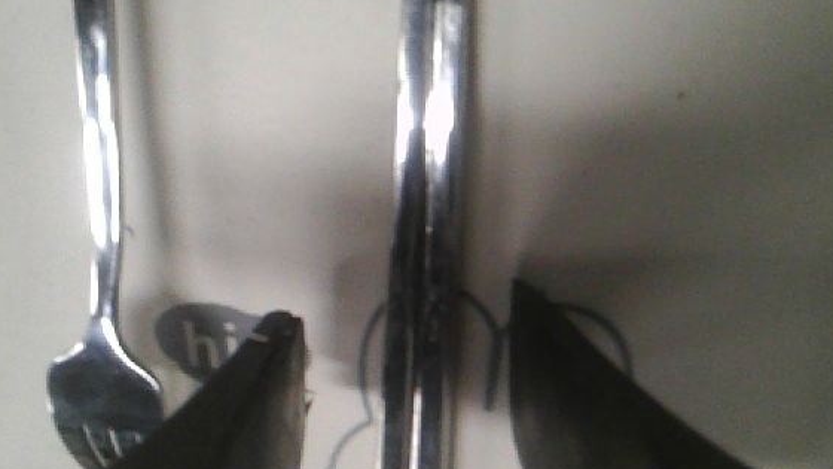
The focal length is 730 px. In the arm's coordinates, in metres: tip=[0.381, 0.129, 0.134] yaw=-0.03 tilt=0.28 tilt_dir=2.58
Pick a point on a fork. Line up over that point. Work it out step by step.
Fork: pixel (106, 405)
Spot straight below the gripper: (433, 325)
Error right in the picture ≈ -0.061 m
Error up in the picture ≈ -0.016 m
Picture right, in the arm's axes = (cos(yaw), sin(yaw)) = (cos(-0.03), sin(-0.03)) = (1.000, -0.030)
Picture up, in the arm's axes = (-sin(yaw), cos(yaw)) = (0.030, 1.000)
Move = error right · picture right + error up · picture up = -0.061 · (1.000, -0.030) + (-0.016) · (0.030, 1.000) = (-0.061, -0.014) m
Target = tip + move = (0.381, 0.129) + (-0.061, -0.014) = (0.320, 0.115) m
Length of the move = √((-0.061)² + (-0.014)²) = 0.063 m
Lined up to begin with (within 0.02 m)? 0.063 ≥ 0.02, so no
